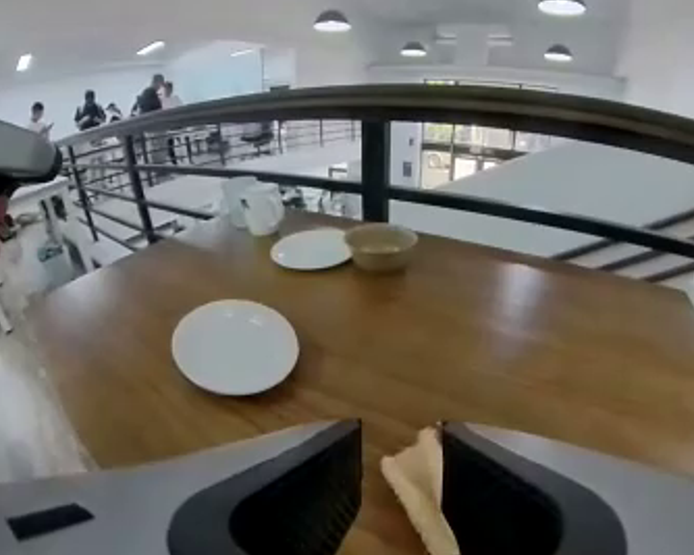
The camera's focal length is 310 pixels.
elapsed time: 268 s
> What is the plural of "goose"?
Geese
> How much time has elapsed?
268 seconds have elapsed.
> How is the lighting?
Bright indoor lighting
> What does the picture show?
A robot gripper is over a wooden table with white plates, a bowl and white cups or jugs, beside a railing overlooking a bright indoor space with people in the background.
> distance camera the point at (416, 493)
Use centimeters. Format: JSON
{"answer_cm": 18.7}
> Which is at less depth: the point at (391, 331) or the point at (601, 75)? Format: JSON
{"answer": "point at (391, 331)"}
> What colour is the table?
Brown
